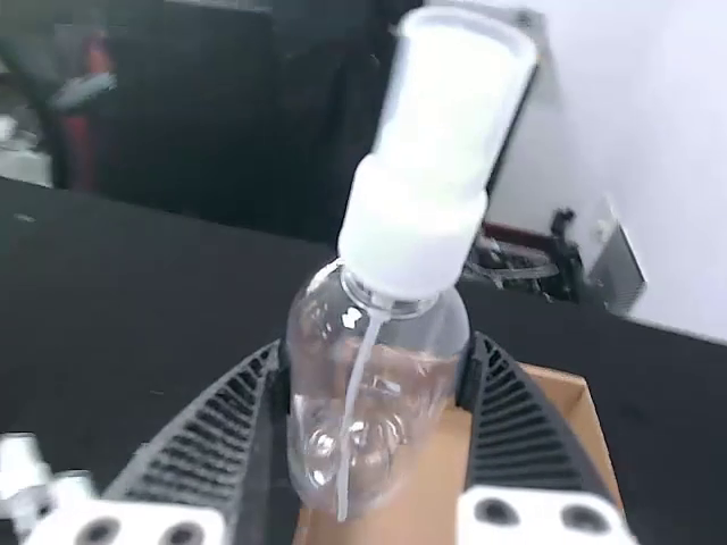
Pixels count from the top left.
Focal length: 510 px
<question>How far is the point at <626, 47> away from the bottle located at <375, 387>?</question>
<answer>about 57.1 inches</answer>
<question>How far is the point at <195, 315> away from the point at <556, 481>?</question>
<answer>about 12.8 inches</answer>
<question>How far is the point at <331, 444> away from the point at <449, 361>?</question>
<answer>about 1.6 inches</answer>
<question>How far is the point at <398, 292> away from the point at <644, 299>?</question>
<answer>about 41.3 inches</answer>
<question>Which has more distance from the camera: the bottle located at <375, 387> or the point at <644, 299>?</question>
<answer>the point at <644, 299></answer>
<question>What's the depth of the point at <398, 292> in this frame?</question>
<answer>about 3.9 inches</answer>
